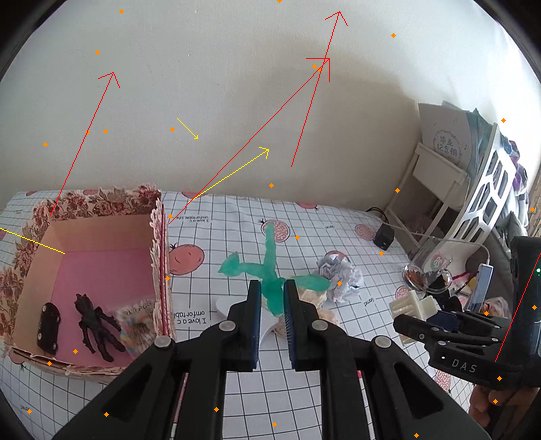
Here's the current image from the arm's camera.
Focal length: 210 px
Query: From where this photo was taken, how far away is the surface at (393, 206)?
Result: ~26.5 inches
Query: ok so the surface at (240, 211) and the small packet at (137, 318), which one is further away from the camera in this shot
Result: the surface at (240, 211)
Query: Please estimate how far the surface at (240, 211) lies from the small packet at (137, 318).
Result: ~12.3 inches
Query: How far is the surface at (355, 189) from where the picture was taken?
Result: ~24.6 inches
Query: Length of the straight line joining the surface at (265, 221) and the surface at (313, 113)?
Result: ~11.8 inches
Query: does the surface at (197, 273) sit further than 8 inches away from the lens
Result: yes
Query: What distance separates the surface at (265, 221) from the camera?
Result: ~17.9 inches
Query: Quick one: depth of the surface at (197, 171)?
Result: ~19.7 inches
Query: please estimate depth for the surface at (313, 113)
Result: ~17.7 inches
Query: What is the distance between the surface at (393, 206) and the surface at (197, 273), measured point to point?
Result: ~27.5 inches
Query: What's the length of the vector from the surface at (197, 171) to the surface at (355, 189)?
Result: ~19.1 inches
